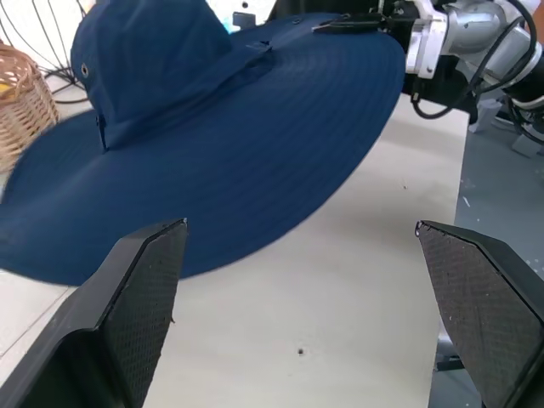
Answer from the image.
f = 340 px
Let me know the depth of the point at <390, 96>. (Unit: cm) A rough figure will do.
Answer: Looks like 19 centimetres.
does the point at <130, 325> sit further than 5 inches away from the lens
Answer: no
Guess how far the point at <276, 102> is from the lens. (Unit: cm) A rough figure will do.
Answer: Its depth is about 21 centimetres.
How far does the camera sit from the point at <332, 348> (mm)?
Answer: 328 millimetres.
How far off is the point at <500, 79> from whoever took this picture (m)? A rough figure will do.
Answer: Depth: 0.38 metres.
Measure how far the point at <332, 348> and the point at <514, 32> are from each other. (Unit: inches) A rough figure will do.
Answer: Straight line: 15 inches.
